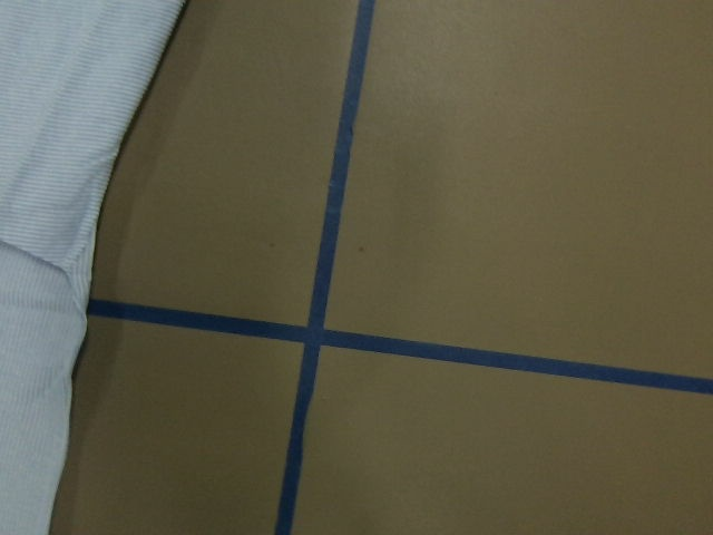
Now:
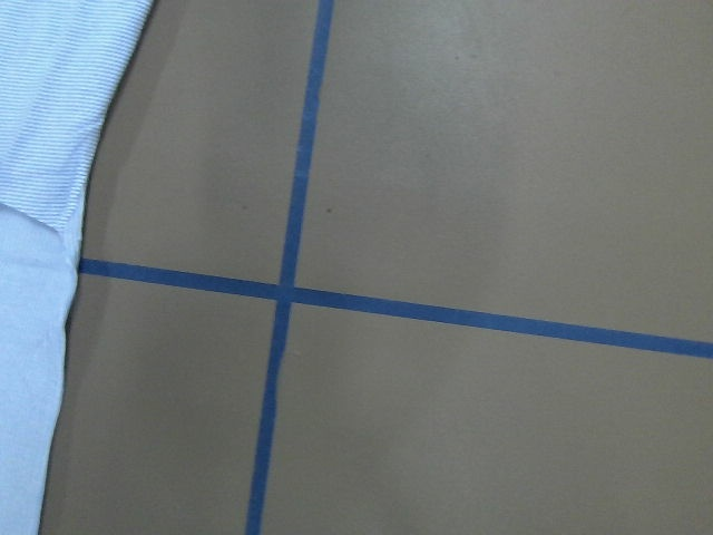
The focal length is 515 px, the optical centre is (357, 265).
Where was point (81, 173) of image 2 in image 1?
[93, 208]
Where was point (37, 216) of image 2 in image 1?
[42, 253]
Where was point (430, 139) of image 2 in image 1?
[466, 176]
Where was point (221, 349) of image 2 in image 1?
[245, 397]
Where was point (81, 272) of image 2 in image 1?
[91, 315]
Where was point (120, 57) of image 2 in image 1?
[138, 81]
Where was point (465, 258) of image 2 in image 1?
[501, 299]
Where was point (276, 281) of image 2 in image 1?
[305, 323]
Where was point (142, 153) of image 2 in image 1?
[159, 185]
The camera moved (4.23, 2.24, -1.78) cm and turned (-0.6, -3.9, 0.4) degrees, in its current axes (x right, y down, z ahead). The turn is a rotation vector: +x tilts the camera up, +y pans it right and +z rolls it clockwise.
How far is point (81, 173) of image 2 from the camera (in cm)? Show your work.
Match in image 1: (93, 208)
Lens distortion: small
Corrected for the turn = (93, 208) rotated by (0.6, 3.9, -0.4) degrees = (135, 206)
Shift in x = 135 - 81 = 54 px
Pixels from centre = 135 - 357 = -222 px
Depth = (focal length * move right - pixels from centre * move ahead) / shift = (515 * 4.23 - (-222) * (-1.78)) / 54 = (2178.45 - 395.16) / 54 = 1783.29 / 54 = 33.0 cm
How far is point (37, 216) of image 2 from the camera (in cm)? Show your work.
Match in image 1: (42, 253)
Lens distortion: small
Corrected for the turn = (42, 253) rotated by (0.6, 3.9, -0.4) degrees = (88, 250)
Shift in x = 88 - 37 = 51 px
Pixels from centre = 88 - 357 = -269 px
Depth = (focal length * move right - pixels from centre * move ahead) / shift = (515 * 4.23 - (-269) * (-1.78)) / 51 = (2178.45 - 478.82) / 51 = 1699.63 / 51 = 33.3 cm
